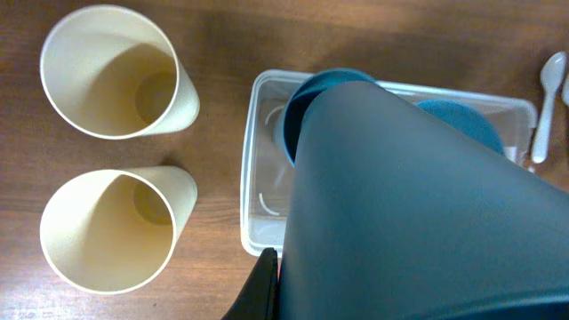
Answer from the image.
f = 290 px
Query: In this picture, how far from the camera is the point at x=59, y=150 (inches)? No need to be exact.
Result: I'd estimate 14 inches.
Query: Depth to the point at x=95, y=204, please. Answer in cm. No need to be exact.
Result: Somewhere near 26 centimeters.
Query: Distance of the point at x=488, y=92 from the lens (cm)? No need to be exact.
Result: It's about 42 centimeters away.
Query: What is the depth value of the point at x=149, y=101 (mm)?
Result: Depth: 347 millimeters.
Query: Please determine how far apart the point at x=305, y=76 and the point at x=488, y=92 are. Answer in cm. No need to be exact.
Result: Straight line: 31 centimeters.
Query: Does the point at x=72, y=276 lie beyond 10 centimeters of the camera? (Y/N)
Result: Y
